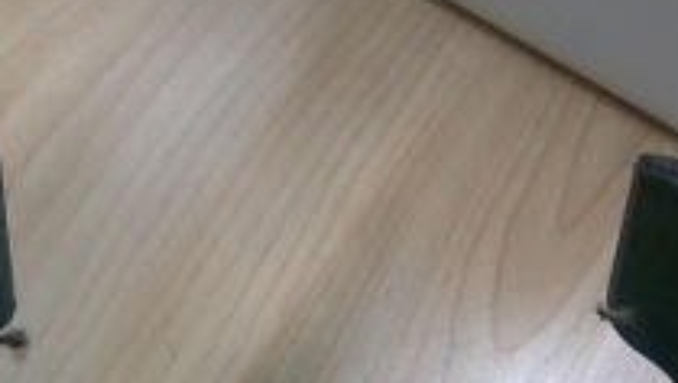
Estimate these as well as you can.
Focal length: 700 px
1. Which of the spot at (413, 150) and the spot at (40, 173) is at the greater distance from the camera? Tell me briefly.
The spot at (413, 150) sits farther back.
2. How far away from the viewer does the spot at (215, 290) sit? Tell me briefly.
Close to 0.160m.
3. Is the spot at (212, 355) located more distant from the camera compared to the spot at (523, 60)? Write 1 for yes and 0 for no.
0
4. What's the distance between the spot at (523, 60) and the spot at (212, 355)? Tell me briefly.
approx 0.127m
5. Given 0.15m, is the spot at (504, 154) nearer the camera than that? Write 1 for yes and 0 for no.
0
6. Between the spot at (504, 154) and the spot at (364, 232), how far is it? Tell me briefly.
Roughly 0.048m in a straight line.
7. What is the true 3D distance from the spot at (413, 150) to the spot at (215, 290)? Tell me briefly.
It comes to 0.066m.
8. Give the depth of the spot at (364, 232) relative to the camera. Tell me briefly.
0.177m.
